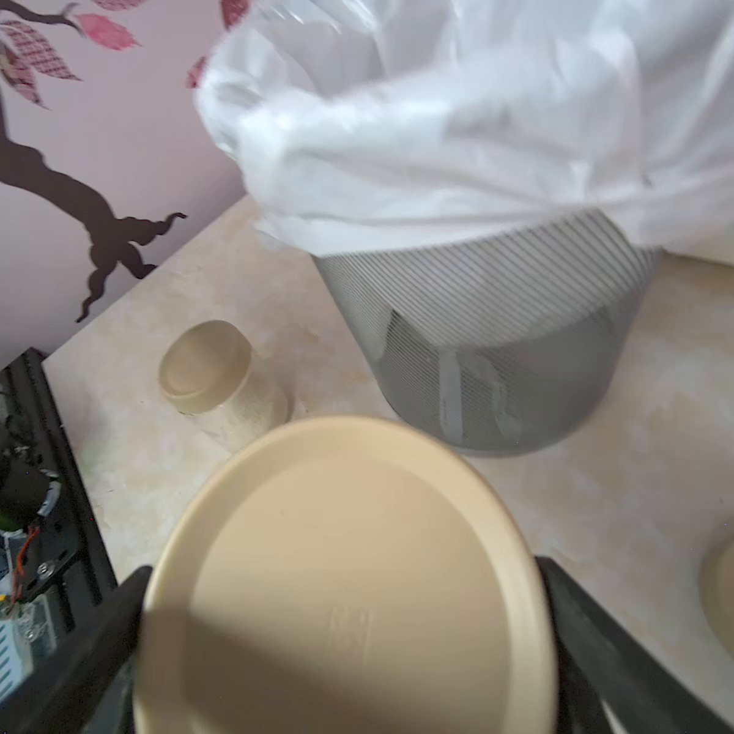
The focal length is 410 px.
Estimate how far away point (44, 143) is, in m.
0.582
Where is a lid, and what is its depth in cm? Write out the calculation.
Position in the image: (345, 527)
Opposite edges: (152, 574), (541, 574)
Size in the image = 541 − 152 = 389 px
True size ≈ 8.0 cm
Depth = focal length × true size / size in the image = 410 × 8.0 / 389 = 8.4 cm
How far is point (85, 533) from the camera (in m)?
0.435
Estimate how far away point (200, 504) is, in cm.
9.4
